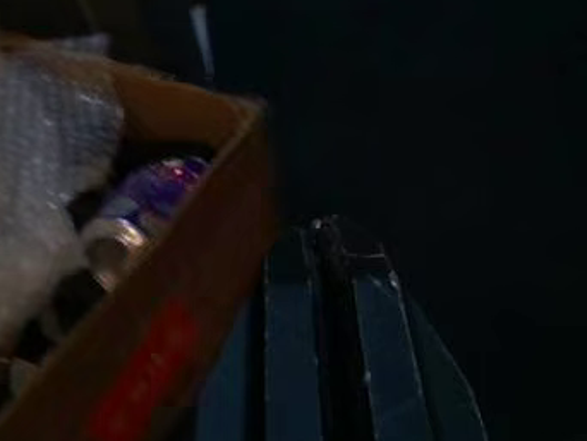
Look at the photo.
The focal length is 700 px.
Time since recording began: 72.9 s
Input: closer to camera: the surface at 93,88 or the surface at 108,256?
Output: The surface at 108,256.
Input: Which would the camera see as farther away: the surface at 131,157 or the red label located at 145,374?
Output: The surface at 131,157.
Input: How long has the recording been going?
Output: The recording has been going for 72.9 seconds.
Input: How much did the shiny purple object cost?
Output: can't tell from a photo
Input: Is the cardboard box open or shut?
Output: open
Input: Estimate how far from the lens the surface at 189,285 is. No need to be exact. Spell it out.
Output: Forty-three centimetres.
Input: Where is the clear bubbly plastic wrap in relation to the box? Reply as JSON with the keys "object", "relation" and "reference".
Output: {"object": "clear plastic wrap", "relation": "in", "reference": "cardboard box"}
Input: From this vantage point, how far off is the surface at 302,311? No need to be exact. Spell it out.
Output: Eight centimetres.
